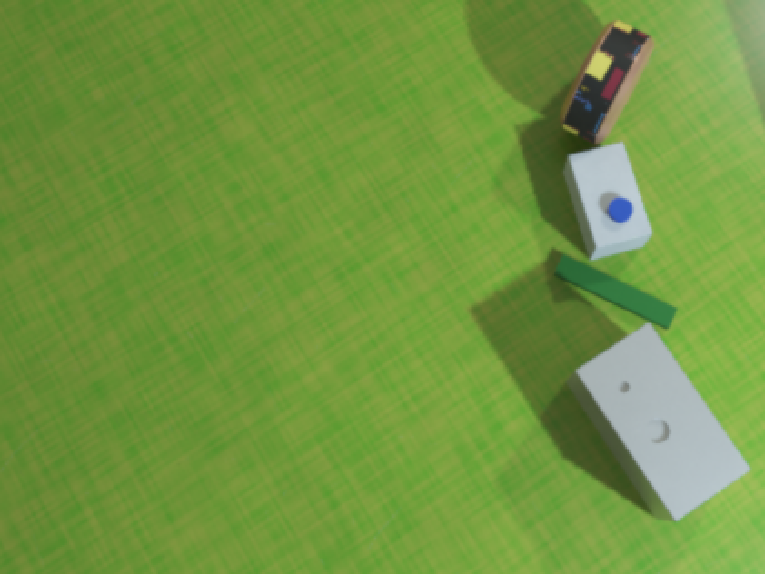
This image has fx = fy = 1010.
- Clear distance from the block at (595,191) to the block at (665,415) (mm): 61 mm
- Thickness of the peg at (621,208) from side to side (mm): 17 mm
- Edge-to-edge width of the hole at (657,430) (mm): 15 mm
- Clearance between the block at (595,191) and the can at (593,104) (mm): 5 mm
